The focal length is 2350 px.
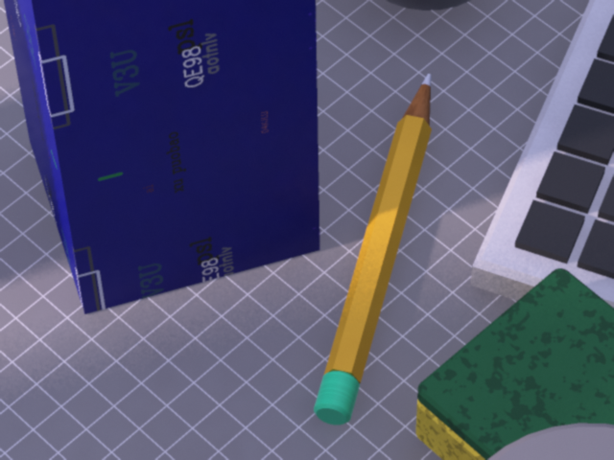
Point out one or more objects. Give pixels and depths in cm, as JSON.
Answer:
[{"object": "pencil", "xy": [375, 263], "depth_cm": 68.4}]

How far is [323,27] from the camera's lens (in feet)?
2.45

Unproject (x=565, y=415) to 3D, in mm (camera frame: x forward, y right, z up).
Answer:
(634, 70, -50)

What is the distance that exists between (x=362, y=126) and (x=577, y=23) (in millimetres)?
80

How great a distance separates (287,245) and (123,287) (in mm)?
50

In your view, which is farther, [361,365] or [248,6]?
[361,365]

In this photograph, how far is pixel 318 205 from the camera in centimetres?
67.9

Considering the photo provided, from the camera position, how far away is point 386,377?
2.209ft

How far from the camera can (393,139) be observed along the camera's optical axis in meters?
0.71

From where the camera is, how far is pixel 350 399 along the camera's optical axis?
2.163 ft

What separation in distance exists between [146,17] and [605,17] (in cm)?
19.5

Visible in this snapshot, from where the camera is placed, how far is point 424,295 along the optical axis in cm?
68.9

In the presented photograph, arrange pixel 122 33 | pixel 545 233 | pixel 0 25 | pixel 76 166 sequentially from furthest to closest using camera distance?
pixel 0 25 > pixel 545 233 > pixel 76 166 > pixel 122 33

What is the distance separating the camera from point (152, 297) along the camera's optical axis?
2.264ft

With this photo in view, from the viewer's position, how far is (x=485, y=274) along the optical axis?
26.80 inches

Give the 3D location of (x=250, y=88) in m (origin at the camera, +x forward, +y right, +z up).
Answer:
(0.625, -0.015, 0.038)

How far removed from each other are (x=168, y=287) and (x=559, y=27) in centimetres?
15.7

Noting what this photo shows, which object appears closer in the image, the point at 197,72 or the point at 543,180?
the point at 197,72
